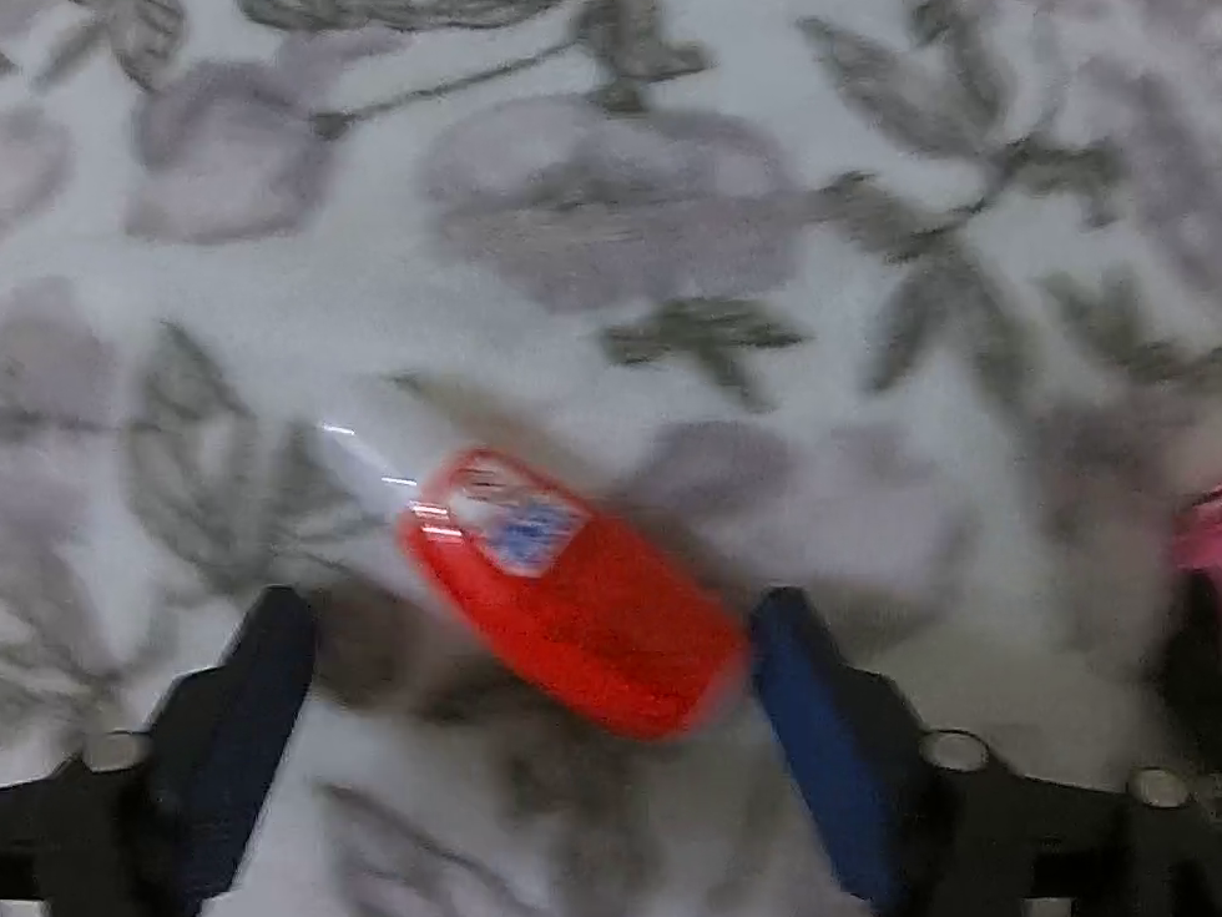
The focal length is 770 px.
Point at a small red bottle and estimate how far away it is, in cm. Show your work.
Position in the image: (548, 578)
Endpoints: (469, 623), (579, 498)
Apparent size = √((579 - 469)² + (623 - 498)²) = 167 px
True size ≈ 2.4 cm
Depth = focal length · true size / apparent size = 770 · 2.4 / 167 = 11.1 cm
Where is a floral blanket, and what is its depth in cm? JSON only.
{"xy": [659, 76], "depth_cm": 15.4}
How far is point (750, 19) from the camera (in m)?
0.160
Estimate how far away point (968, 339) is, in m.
0.137
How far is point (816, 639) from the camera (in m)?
0.097
